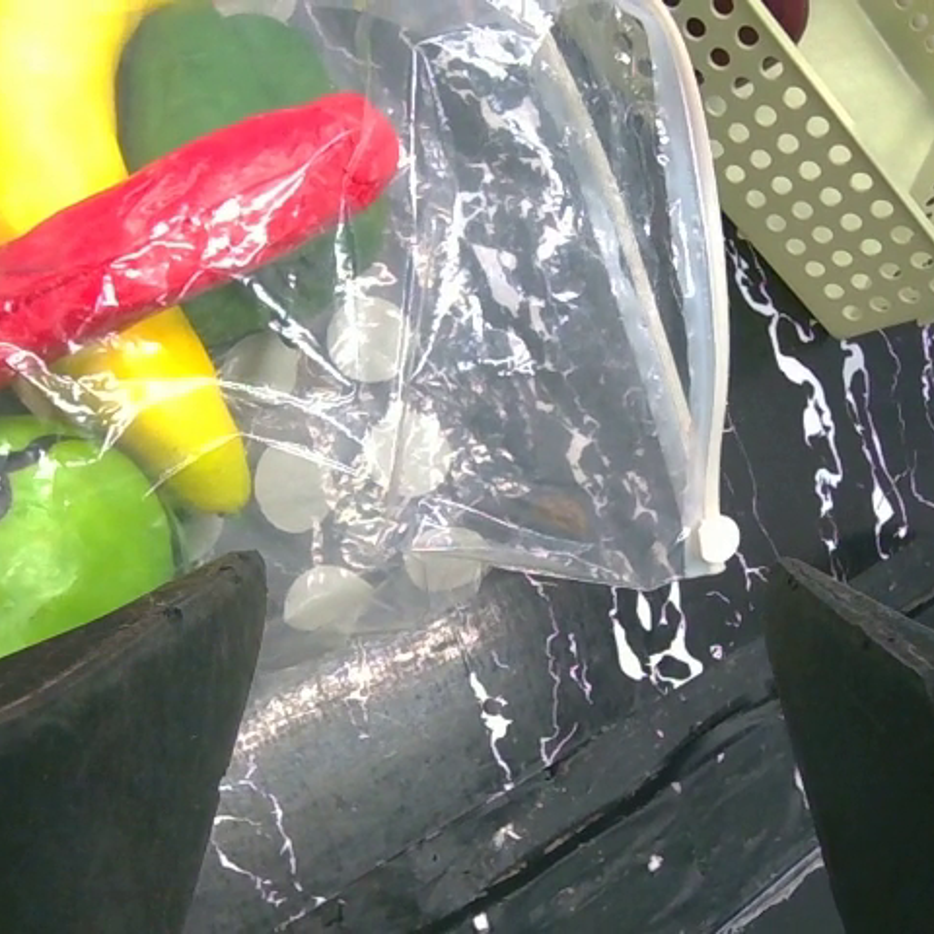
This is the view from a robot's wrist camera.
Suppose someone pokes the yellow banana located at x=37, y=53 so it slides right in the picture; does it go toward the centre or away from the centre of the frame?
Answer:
Toward the centre
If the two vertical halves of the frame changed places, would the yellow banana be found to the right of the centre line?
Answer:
Yes
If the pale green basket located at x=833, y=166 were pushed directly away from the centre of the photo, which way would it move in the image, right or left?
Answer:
Right
